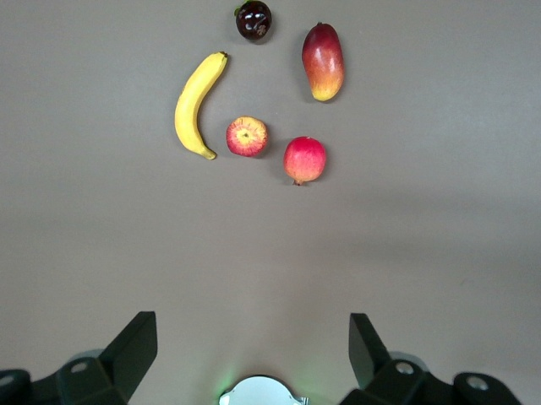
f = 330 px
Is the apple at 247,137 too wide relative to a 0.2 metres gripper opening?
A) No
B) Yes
A) No
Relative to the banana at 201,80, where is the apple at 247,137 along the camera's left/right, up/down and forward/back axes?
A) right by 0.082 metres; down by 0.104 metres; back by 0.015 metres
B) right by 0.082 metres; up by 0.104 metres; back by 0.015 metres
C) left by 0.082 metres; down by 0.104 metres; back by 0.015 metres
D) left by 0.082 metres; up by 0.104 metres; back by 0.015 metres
A) right by 0.082 metres; down by 0.104 metres; back by 0.015 metres
